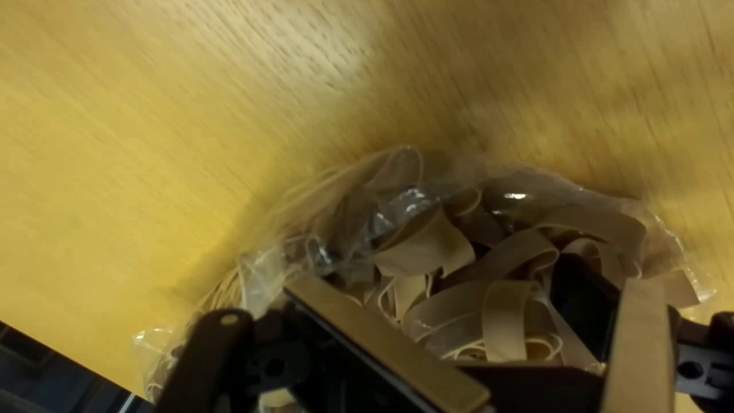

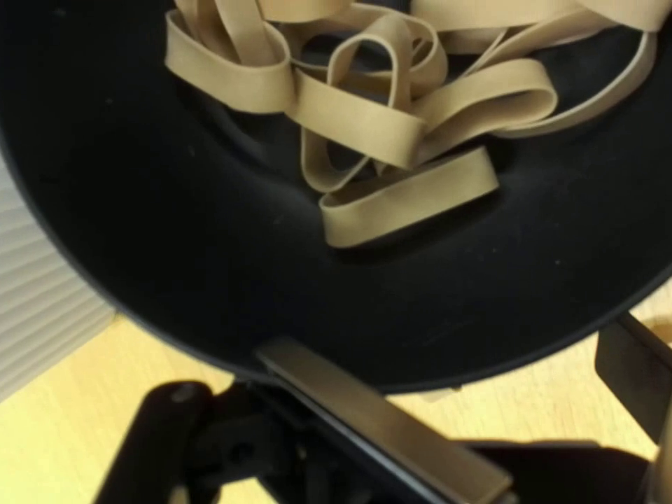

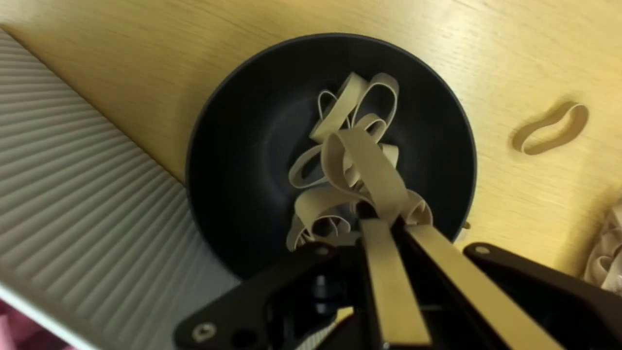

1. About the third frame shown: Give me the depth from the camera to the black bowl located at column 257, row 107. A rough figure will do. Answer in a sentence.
The depth of the black bowl located at column 257, row 107 is 24 cm.
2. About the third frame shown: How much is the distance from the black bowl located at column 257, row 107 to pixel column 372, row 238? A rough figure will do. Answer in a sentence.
Measured in 3D, the distance from the black bowl located at column 257, row 107 to pixel column 372, row 238 is 15 cm.
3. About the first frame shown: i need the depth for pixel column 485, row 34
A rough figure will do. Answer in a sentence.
The distance from the camera to pixel column 485, row 34 is 13 cm.
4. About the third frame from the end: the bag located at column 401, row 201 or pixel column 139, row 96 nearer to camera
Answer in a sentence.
When the bag located at column 401, row 201 and pixel column 139, row 96 are compared by distance to the camera, the closer is the bag located at column 401, row 201.
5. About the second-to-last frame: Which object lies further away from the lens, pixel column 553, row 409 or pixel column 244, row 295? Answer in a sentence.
When pixel column 553, row 409 and pixel column 244, row 295 are compared by camera distance, the farther is pixel column 553, row 409.
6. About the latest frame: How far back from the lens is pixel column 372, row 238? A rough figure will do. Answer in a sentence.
The depth of pixel column 372, row 238 is 13 cm.
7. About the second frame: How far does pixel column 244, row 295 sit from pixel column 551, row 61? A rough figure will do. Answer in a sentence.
The real-world distance between pixel column 551, row 61 and pixel column 244, row 295 is approximately 12 cm.
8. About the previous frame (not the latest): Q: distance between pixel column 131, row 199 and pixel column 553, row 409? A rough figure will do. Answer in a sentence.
The estimated distance from pixel column 553, row 409 to pixel column 131, row 199 is 17 cm.
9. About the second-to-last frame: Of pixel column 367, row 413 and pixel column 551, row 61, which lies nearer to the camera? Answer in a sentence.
Looking at pixel column 367, row 413 and pixel column 551, row 61, the camera sits closer to pixel column 367, row 413.
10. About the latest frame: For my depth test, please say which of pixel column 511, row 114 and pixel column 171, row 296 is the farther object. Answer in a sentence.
Comparing pixel column 171, row 296 and pixel column 511, row 114, the more distant object is pixel column 511, row 114.
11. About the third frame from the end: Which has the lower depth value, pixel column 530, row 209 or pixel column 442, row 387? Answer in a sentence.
Looking at pixel column 530, row 209 and pixel column 442, row 387, what sits nearer the lens is pixel column 442, row 387.
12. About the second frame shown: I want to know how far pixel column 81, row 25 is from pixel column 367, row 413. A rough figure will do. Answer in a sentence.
The distance separating pixel column 81, row 25 and pixel column 367, row 413 is roughly 14 cm.
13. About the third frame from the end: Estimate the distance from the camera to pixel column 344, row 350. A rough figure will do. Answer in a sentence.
Pixel column 344, row 350 appears at a camera distance of 10 cm.
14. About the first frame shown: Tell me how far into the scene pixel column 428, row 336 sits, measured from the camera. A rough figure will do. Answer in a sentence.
From where the picture was taken, pixel column 428, row 336 is about 14 cm away.
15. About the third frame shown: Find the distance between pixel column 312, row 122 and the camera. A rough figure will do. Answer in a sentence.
The distance between the camera and pixel column 312, row 122 comes out to 26 cm.
